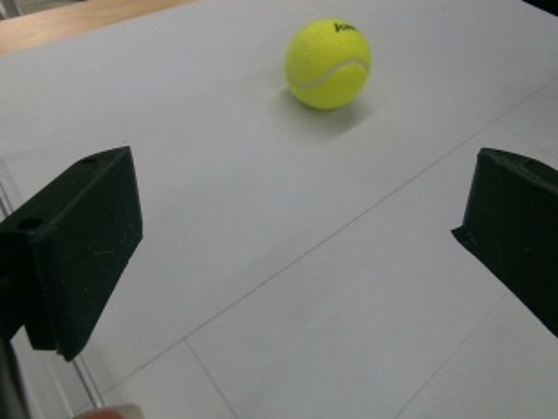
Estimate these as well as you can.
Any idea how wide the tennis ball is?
Roughly 2.4in.
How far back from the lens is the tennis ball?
It's about 10.7in away.
